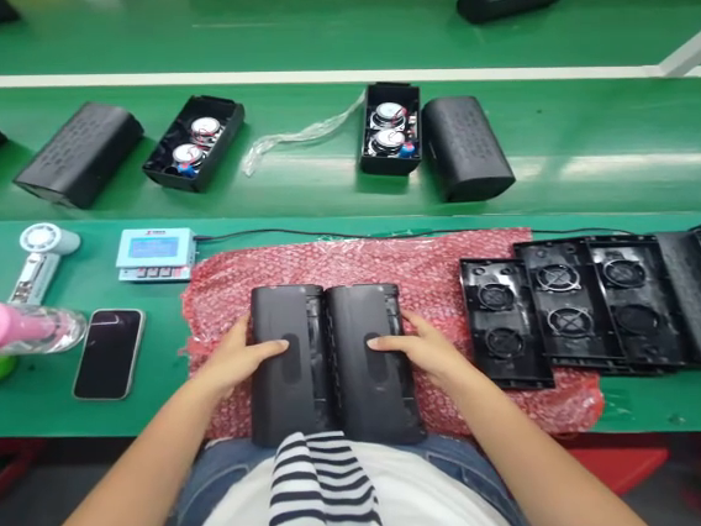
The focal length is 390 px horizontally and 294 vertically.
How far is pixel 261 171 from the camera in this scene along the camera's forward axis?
0.664 m

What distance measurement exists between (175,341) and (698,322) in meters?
0.711

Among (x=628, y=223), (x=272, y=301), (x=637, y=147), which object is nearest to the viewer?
(x=272, y=301)

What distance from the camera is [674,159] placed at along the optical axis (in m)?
0.793

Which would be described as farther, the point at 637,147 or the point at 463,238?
the point at 637,147

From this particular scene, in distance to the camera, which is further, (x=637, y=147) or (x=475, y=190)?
(x=637, y=147)

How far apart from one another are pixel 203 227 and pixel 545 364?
56.4 centimetres

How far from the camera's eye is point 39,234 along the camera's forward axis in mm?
525

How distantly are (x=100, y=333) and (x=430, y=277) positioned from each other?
0.536 metres

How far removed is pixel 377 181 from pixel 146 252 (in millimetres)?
413

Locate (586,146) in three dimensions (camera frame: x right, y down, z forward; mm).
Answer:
(442, -297, 759)

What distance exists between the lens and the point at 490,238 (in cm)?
65.1

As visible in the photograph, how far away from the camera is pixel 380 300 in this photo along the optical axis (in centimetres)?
50.7

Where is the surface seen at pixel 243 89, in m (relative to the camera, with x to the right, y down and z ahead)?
(-0.249, -0.535, 0.815)

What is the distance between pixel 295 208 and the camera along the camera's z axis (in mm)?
658

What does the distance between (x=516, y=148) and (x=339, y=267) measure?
1.585ft

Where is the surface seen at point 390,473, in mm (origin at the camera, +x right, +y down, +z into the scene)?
(28, 216, 351)

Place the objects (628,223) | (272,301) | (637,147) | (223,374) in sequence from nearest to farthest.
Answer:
(223,374)
(272,301)
(628,223)
(637,147)

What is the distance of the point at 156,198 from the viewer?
25.00 inches

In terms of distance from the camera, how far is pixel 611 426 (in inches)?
23.85

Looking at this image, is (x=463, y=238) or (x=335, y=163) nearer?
(x=463, y=238)

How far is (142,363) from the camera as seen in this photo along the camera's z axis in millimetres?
554

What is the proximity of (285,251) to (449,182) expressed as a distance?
0.984ft
